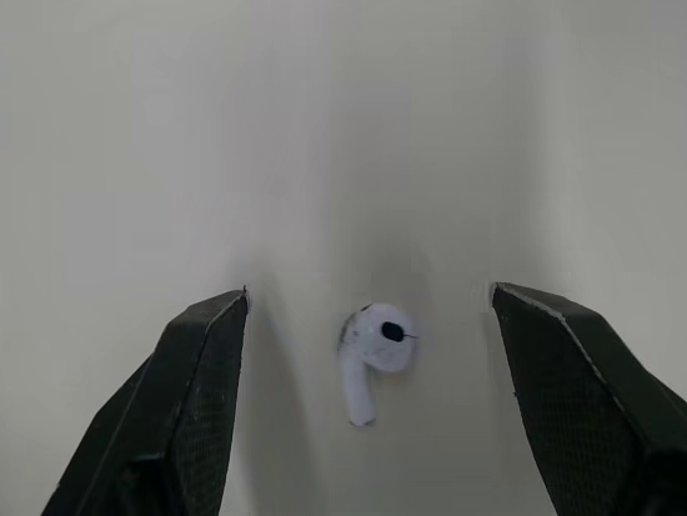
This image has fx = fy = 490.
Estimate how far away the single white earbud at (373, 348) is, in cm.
10.7
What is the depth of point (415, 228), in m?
0.11
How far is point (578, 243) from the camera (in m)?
0.11
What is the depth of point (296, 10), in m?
0.10
